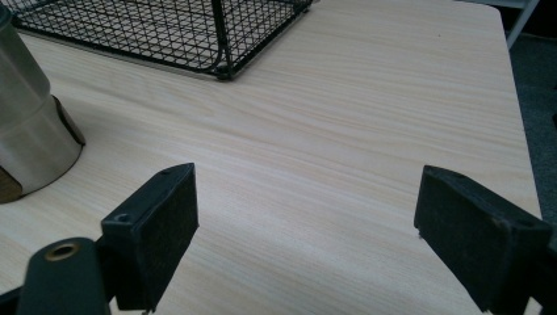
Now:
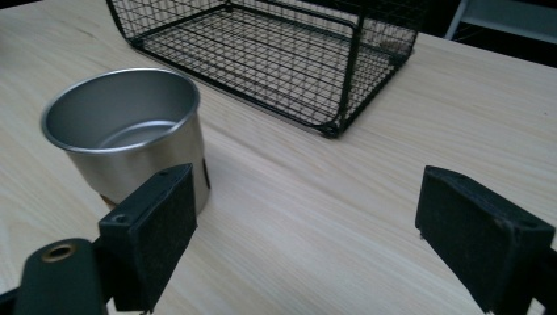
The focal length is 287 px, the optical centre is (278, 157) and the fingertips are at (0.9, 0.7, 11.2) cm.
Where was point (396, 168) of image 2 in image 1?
[293, 98]
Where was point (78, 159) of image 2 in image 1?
out of view
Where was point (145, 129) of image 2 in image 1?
out of view
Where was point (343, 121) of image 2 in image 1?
[232, 62]
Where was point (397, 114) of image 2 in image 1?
[297, 53]
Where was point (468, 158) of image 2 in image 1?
[367, 80]
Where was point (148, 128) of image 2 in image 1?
out of view
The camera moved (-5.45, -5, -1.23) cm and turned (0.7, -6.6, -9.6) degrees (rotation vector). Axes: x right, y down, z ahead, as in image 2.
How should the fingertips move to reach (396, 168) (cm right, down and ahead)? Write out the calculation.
Same point in image 1: (293, 98)
Lens distortion: small
Corrected for the turn = (293, 98) rotated by (-0.7, 6.6, 9.6) degrees = (336, 107)
Shift in y = 107 - 168 = -61 px
Pixels from centre = 107 - 157 = -50 px
Depth = (focal length * move down - pixels from centre * move ahead) / shift = (287 * (-5) - (-50) * (-1.23)) / (-61) = (-1435 - 61.5) / (-61) = -1496.5 / (-61) = 24.5 cm
Right of the camera = (x - centre x) * depth / focal length = (396 - 278) * 24.5 / 287 = 10.1 cm
Down from the camera = (y - centre y) * depth / focal length = (168 - 157) * 24.5 / 287 = 0.9 cm
From the fingertips = (right, down, depth) - fingertips = (10.1, 0.9, 24.5) - (0.9, 0.7, 11.2) = (9.2, 0.2, 13.3) cm
Would closing now pinch that exact spot? no
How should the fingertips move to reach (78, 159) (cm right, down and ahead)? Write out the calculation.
Same point in image 1: out of view, so can't triangulate
Estimated depth ~ 13.4 cm
Right of the camera = (x - centre x) * depth / focal length = (78 - 278) * 13.4 / 287 = -9.3 cm
Down from the camera = (y - centre y) * depth / focal length = (159 - 157) * 13.4 / 287 = 0.1 cm
From the fingertips = (right, down, depth) - fingertips = (-9.3, 0.1, 13.4) - (0.9, 0.7, 11.2) = (-10.2, -0.6, 2.2) cm
Would closing now pinch that exact spot? no
